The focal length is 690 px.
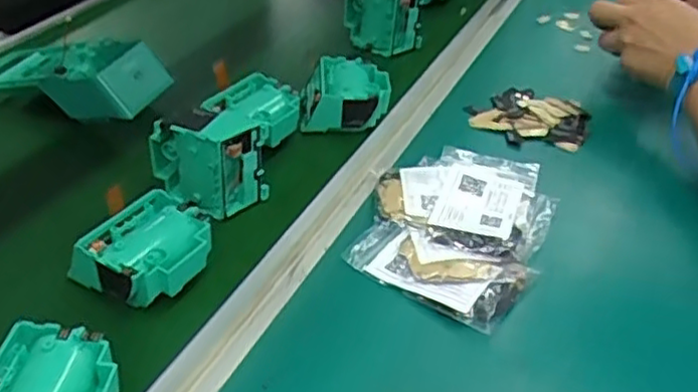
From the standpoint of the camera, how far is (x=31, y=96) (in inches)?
25.16

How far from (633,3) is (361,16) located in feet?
0.875

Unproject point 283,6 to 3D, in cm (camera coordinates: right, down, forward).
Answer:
(-9.0, -25.9, 94.1)

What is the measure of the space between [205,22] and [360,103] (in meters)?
0.463

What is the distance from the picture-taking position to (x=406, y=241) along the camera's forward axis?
0.507 metres

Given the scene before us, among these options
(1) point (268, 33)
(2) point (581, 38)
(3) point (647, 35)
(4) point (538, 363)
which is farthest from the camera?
(1) point (268, 33)

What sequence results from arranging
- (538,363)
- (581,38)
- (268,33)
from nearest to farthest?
(538,363), (581,38), (268,33)

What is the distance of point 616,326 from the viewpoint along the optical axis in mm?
492

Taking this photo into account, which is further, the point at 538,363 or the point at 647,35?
the point at 647,35

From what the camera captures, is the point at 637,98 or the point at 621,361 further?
the point at 637,98

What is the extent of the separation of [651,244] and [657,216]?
41 mm

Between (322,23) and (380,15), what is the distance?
0.668ft

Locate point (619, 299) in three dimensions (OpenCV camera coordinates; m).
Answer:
(0.202, 0.077, 0.514)

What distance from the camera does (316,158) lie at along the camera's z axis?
0.602 metres

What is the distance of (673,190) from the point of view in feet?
2.034

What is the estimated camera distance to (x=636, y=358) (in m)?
0.481

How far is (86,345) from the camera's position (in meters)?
0.379

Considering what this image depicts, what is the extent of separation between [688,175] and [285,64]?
1.780 feet

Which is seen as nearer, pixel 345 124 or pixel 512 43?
pixel 345 124

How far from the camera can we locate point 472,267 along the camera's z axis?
1.583 ft

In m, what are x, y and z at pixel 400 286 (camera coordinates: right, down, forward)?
(0.036, 0.063, 0.475)

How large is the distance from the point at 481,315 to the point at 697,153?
316mm

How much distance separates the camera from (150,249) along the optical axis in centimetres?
44.2
